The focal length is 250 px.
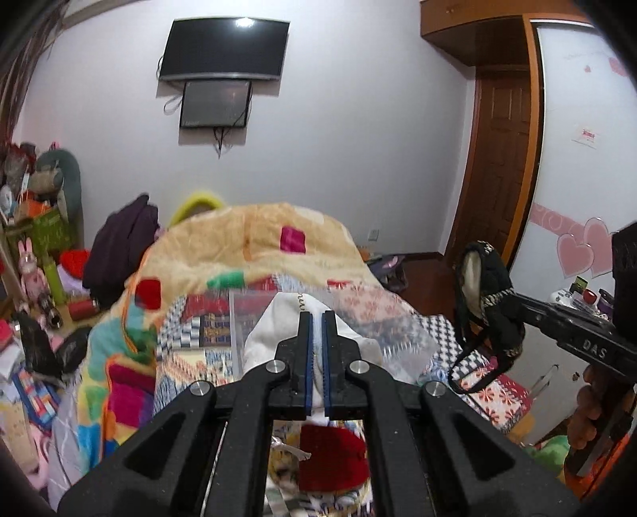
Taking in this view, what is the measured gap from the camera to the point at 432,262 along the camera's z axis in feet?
7.345

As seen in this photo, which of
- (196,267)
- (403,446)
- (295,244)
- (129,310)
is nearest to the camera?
(403,446)

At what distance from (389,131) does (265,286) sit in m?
1.577

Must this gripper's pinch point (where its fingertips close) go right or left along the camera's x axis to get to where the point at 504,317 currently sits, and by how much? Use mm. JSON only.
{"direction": "right", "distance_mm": 145}

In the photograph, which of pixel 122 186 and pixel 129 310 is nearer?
pixel 129 310

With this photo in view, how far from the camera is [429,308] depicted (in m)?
1.512

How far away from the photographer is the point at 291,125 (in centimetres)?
134.6

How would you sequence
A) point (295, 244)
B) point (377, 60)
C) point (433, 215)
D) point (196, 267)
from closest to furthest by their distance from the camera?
point (196, 267), point (295, 244), point (377, 60), point (433, 215)

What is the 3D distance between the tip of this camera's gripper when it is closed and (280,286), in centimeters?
40.5

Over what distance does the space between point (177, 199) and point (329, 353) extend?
1.540 metres

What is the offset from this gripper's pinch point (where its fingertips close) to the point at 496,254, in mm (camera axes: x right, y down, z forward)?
(157, -37, 44)

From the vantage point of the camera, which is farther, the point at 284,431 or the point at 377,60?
the point at 377,60

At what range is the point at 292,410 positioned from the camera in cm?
6.6

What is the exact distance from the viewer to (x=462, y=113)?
5.572ft

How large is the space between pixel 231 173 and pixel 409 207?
4.670 feet

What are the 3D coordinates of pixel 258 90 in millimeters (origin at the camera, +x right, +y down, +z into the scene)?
(-356, -988, 1178)

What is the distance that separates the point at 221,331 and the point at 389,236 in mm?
1824

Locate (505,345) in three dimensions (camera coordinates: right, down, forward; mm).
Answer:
(144, 68, 139)

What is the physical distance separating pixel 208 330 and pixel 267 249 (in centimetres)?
39.7

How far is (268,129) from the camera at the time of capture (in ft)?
4.300

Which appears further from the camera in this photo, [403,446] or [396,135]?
[396,135]

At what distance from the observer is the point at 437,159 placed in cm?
182.1

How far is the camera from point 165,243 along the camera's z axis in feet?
2.152

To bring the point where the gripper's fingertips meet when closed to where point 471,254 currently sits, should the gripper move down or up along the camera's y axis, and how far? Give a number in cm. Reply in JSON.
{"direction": "up", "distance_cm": 3.7}

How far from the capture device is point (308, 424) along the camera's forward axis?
20.3 cm

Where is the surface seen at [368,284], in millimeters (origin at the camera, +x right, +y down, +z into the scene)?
(139, 78, 674)

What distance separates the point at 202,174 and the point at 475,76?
8.243 ft
